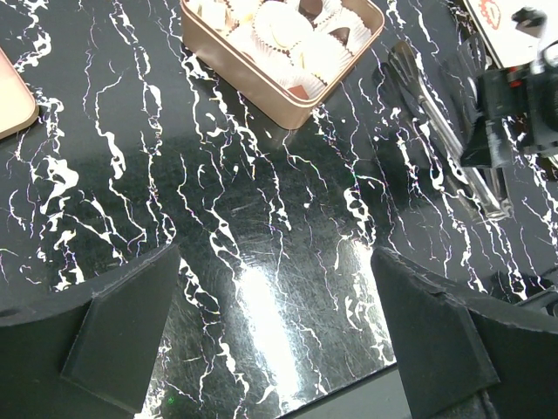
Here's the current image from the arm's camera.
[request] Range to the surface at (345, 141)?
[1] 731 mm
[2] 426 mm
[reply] [2]
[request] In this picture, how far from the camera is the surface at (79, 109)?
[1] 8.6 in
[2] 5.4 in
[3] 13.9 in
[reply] [3]
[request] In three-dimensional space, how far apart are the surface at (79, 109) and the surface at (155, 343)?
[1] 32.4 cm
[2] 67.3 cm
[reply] [1]
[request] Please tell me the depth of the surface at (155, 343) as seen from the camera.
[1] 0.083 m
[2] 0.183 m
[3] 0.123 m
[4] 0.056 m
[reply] [3]
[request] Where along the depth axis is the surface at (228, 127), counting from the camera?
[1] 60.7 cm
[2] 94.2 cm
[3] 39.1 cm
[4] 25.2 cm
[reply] [3]
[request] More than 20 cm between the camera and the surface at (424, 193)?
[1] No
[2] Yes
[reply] [2]
